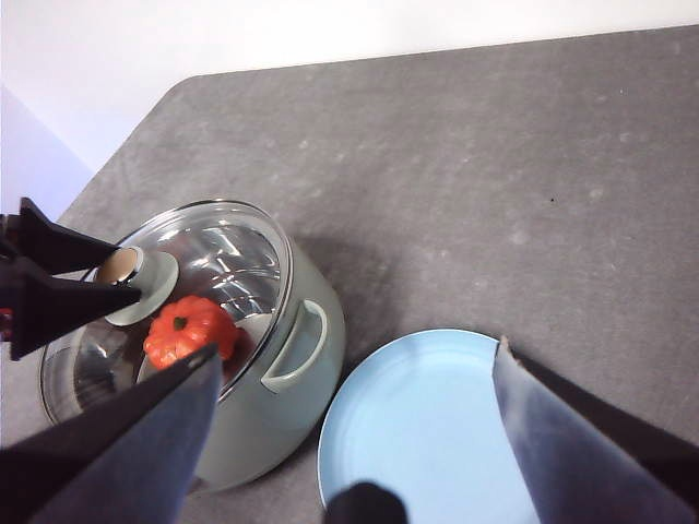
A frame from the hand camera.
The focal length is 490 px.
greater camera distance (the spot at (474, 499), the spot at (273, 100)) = the spot at (273, 100)
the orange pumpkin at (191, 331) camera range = 43.4cm
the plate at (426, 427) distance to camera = 41.6cm
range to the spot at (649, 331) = 39.7cm
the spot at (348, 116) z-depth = 72.4cm
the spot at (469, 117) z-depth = 62.8cm
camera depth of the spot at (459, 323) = 46.3cm
